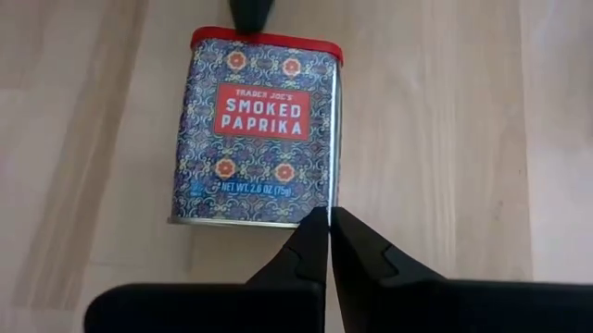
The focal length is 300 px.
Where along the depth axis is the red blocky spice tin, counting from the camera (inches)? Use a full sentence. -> The photo places the red blocky spice tin at a depth of 4.3 in.
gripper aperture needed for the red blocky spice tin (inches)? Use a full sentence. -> The real width of the red blocky spice tin is roughly 2.3 in.
